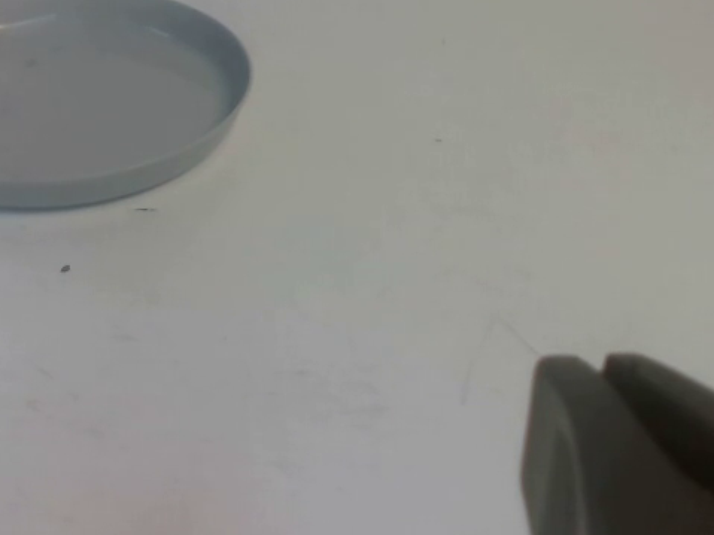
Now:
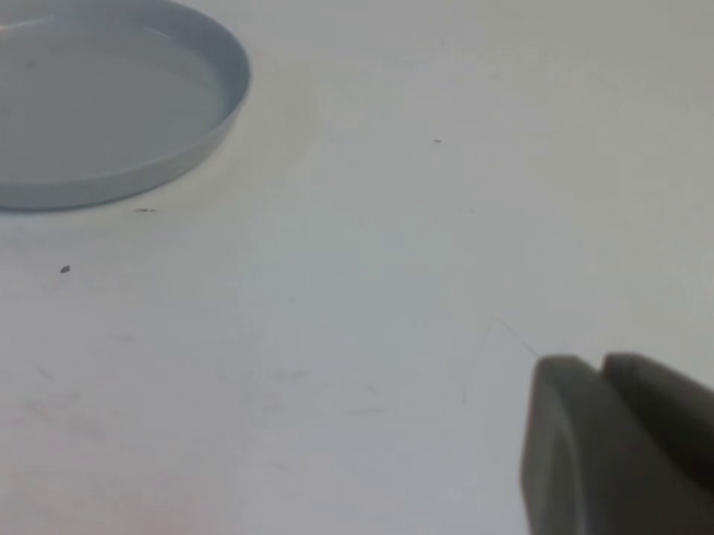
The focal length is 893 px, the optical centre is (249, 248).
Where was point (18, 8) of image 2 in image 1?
[18, 7]
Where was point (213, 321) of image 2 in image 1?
[213, 320]
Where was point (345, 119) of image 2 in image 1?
[345, 119]
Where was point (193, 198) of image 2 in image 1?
[193, 198]
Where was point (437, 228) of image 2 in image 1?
[438, 228]
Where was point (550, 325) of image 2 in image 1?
[551, 325]
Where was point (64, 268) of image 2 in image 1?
[64, 268]
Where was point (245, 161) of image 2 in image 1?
[245, 161]
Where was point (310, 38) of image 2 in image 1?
[311, 37]
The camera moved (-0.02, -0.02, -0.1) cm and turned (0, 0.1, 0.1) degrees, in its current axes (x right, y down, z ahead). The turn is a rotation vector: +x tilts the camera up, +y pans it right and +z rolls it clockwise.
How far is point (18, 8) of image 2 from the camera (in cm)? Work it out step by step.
In image 1: (18, 7)
Lens distortion: small
With the camera's turn undone = (18, 7) rotated by (0, -0.1, -0.1) degrees = (16, 7)
Parallax in x = 16 - 18 = -2 px, too small to triangulate
Depth by eye: about 43.0 cm
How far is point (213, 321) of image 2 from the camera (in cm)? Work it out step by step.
In image 1: (213, 320)
Lens distortion: small
With the camera's turn undone = (213, 320) rotated by (0, -0.1, -0.1) degrees = (212, 320)
Parallax in x = 212 - 213 = -1 px, too small to triangulate
Depth by eye: about 29.7 cm
